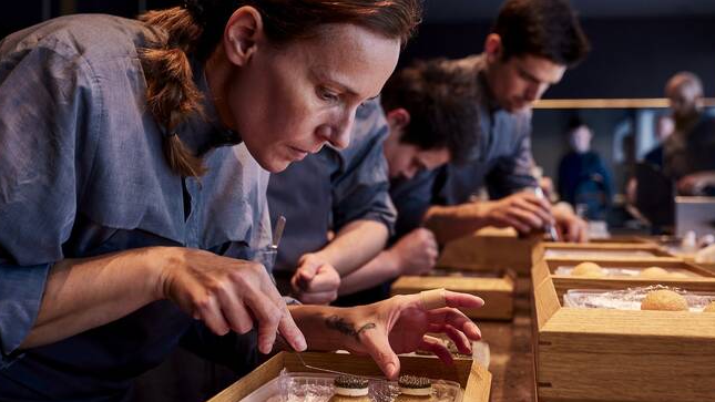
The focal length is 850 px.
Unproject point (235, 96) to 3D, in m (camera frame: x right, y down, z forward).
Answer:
(-0.18, -0.15, 1.25)

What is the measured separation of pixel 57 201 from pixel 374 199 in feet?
4.62

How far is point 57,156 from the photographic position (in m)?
1.07

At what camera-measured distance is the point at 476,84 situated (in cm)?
301

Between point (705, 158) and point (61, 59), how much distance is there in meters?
5.34

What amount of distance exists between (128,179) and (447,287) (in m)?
1.03

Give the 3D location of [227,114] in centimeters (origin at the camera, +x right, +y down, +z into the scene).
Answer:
(-20, -13, 130)

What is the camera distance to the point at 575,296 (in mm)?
1201

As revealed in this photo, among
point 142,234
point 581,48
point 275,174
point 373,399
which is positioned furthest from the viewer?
point 581,48

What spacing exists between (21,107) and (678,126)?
5836mm

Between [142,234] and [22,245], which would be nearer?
[22,245]

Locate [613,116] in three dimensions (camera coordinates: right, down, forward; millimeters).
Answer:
(2932, -965, 9737)

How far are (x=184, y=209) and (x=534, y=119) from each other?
28.8 feet

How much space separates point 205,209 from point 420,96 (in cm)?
136

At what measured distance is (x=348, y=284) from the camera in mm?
2371

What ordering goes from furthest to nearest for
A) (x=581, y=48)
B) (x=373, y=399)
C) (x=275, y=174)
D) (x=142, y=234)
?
1. (x=581, y=48)
2. (x=275, y=174)
3. (x=142, y=234)
4. (x=373, y=399)

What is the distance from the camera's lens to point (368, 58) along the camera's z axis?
3.80 ft

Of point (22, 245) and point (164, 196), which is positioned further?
point (164, 196)

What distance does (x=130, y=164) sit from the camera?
1.17m

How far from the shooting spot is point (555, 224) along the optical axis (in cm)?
296

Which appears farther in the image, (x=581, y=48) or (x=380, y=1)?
(x=581, y=48)

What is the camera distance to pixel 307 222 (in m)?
2.33

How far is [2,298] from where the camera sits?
3.44 feet
